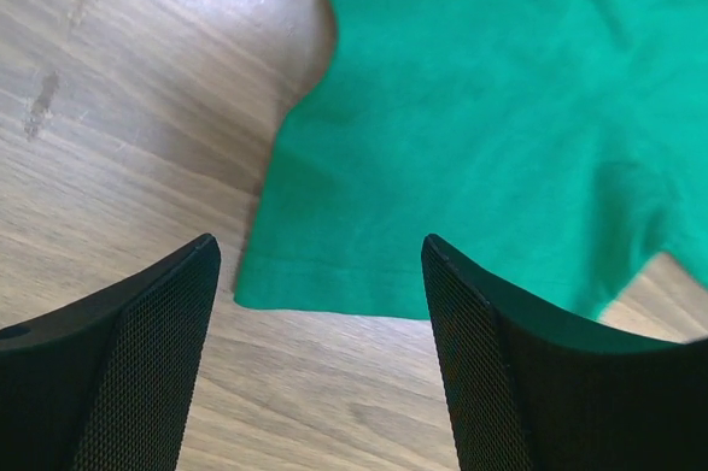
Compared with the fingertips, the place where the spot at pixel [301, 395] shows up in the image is lower.
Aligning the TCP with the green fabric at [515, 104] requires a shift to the right.
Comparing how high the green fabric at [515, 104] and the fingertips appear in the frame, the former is higher.
